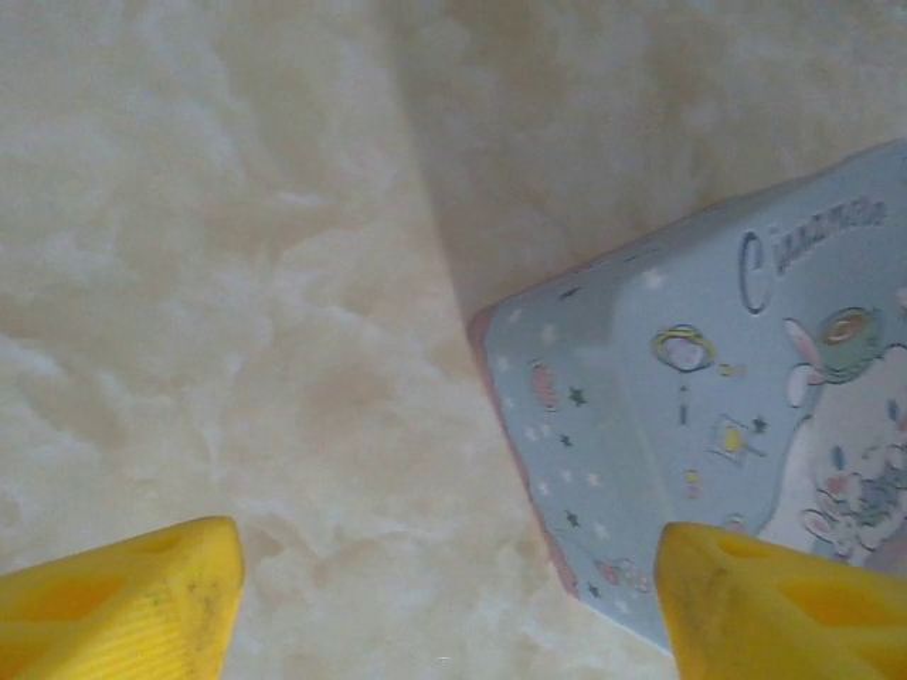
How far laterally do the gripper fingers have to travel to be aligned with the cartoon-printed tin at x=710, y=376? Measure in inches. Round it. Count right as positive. 3
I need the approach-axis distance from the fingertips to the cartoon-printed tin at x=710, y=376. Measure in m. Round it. 0.06
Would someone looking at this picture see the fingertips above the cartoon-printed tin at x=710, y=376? no
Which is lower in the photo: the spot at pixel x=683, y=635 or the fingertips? the spot at pixel x=683, y=635
